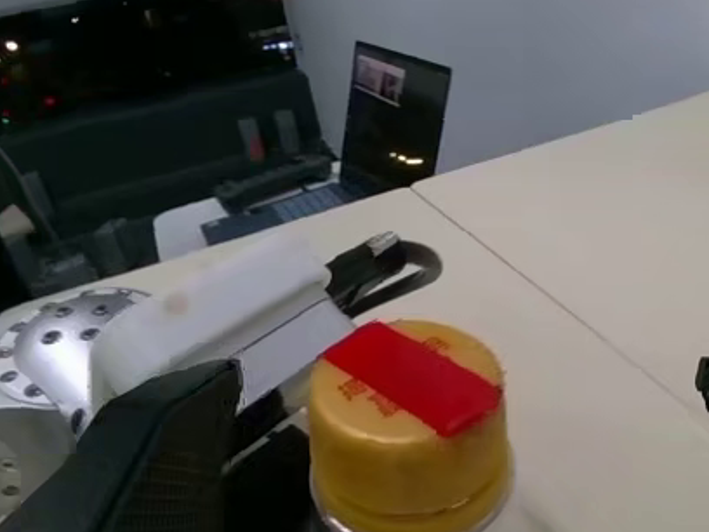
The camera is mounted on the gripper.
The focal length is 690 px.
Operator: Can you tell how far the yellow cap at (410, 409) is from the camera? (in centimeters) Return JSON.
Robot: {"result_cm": 9.1}
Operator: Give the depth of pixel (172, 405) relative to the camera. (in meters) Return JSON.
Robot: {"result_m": 0.079}
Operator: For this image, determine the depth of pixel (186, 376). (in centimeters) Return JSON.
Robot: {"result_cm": 9.3}
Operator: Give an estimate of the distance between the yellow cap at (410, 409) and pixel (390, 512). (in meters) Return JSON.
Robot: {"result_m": 0.014}
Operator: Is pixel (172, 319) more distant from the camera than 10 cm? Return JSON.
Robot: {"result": true}
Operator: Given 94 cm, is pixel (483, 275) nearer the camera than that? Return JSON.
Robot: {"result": true}
